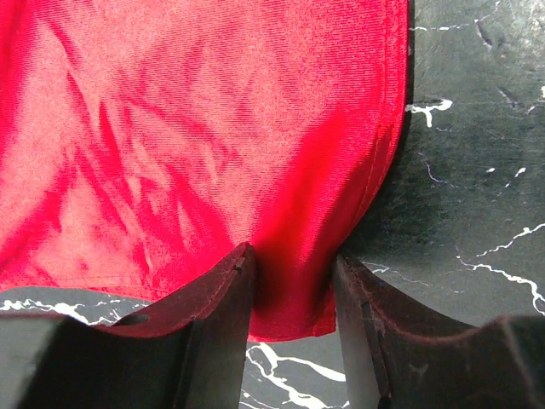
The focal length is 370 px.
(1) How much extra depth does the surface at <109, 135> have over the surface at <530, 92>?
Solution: by 0.062 m
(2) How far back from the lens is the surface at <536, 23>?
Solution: 0.095 m or so.
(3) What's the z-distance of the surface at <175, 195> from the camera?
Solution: Its depth is about 0.162 m.
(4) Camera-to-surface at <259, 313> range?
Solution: I'd say 0.152 m.
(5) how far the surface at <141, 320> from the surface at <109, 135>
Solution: Roughly 0.113 m in a straight line.
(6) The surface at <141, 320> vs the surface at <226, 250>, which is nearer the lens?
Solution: The surface at <141, 320> sits closer.
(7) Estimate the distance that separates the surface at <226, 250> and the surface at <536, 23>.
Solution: approx 0.132 m
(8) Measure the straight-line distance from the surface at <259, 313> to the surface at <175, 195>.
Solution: My estimate is 0.061 m.
